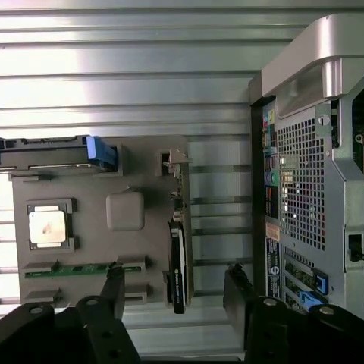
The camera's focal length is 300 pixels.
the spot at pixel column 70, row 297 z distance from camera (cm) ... 36.2
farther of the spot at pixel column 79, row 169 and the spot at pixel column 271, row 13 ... spot at pixel column 271, row 13
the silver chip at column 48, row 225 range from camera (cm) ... 34.3
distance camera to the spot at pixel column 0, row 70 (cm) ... 35.7
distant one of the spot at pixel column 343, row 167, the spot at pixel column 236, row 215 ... spot at pixel column 236, row 215
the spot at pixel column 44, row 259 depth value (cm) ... 35.5
